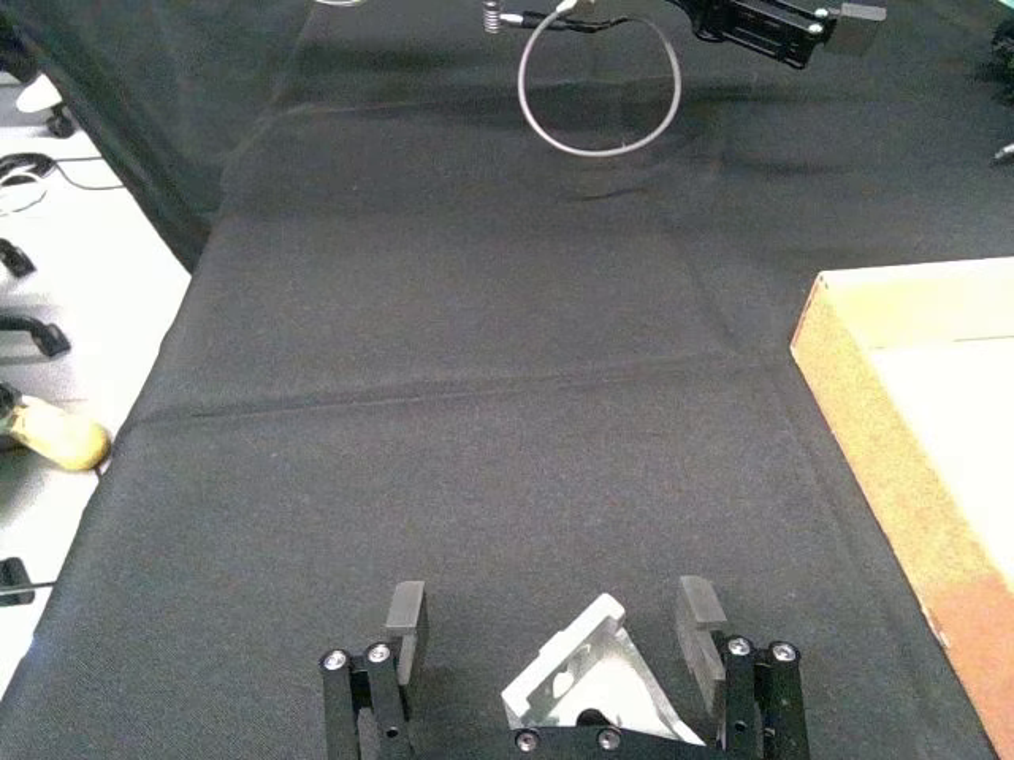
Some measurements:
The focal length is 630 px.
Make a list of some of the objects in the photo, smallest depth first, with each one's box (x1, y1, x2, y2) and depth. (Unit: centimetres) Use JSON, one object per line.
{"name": "silver metal bracket", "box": [501, 594, 703, 744], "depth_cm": 16.7}
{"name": "cardboard box", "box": [792, 258, 1014, 760], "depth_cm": 25.2}
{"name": "yellow handle tool", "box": [0, 394, 111, 470], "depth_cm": 108.4}

